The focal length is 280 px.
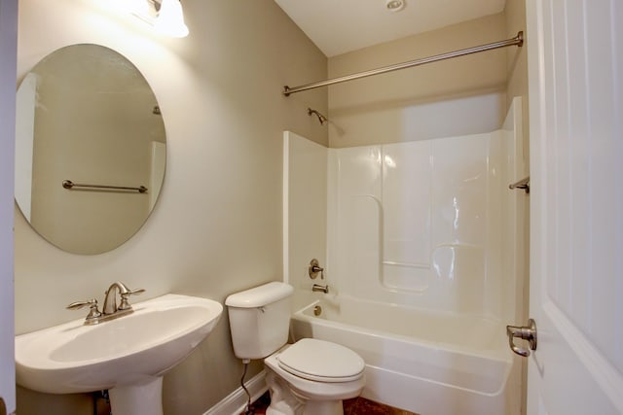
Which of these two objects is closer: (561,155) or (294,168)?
(561,155)

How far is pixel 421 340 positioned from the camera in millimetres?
1707

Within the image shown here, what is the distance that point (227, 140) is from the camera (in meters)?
1.65

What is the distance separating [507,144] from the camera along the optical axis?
1932mm

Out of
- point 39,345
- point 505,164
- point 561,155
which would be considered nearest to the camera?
point 561,155

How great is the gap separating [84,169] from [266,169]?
104 centimetres

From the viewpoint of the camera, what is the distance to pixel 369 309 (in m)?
2.48

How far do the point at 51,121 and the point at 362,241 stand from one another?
2.22 m

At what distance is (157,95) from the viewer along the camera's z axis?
1.28m

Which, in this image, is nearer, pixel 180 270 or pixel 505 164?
pixel 180 270

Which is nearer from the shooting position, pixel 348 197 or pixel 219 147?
pixel 219 147

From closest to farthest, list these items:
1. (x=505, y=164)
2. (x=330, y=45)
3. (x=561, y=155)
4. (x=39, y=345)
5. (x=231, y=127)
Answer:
(x=561, y=155)
(x=39, y=345)
(x=231, y=127)
(x=505, y=164)
(x=330, y=45)

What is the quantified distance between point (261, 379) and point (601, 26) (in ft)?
7.07

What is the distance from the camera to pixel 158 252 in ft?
4.18

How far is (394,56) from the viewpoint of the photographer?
2561 millimetres

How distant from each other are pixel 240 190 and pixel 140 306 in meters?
0.82

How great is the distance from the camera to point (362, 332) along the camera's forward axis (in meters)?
1.80

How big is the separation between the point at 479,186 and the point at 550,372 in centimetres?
189

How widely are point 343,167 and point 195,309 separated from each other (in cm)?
190

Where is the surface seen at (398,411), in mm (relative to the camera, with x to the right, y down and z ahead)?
(526, 1234, 1714)

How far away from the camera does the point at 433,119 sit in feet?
7.91

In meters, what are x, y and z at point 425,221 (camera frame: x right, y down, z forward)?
(0.96, 0.11, 2.39)

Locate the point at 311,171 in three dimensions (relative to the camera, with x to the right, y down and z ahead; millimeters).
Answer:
(4, -313, 2465)
